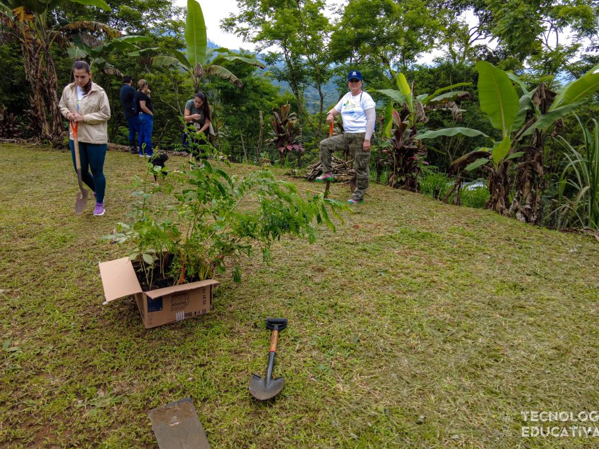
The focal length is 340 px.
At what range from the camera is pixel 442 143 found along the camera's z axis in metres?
14.9

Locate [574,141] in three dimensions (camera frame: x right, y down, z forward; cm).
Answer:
(915, -275, 1162)

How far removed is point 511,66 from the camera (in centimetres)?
1365

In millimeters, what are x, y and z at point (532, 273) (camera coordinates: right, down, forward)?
(2105, 443, 3146)

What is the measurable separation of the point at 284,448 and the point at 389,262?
2106 mm

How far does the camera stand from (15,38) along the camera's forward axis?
9.58m

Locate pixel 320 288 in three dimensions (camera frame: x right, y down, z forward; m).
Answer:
(0.17, 0.51, 2.78)

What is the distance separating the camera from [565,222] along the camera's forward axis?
4.71 metres

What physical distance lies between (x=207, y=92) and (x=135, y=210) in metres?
12.7

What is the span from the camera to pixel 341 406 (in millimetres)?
1687

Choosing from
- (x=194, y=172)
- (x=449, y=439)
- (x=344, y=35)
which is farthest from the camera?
(x=344, y=35)

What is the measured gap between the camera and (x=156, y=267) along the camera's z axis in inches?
93.0

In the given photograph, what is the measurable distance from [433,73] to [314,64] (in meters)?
6.06

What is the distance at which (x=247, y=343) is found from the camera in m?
2.10

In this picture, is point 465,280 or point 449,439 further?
point 465,280

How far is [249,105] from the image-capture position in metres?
13.1

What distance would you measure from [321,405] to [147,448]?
0.80 metres

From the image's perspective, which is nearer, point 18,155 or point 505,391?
point 505,391

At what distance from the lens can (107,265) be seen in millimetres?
2334

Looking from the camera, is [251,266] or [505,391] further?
[251,266]

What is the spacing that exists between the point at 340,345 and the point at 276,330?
1.32ft

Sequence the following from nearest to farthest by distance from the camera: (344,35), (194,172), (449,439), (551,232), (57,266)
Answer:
(449,439), (194,172), (57,266), (551,232), (344,35)

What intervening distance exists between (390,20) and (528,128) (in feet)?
31.3
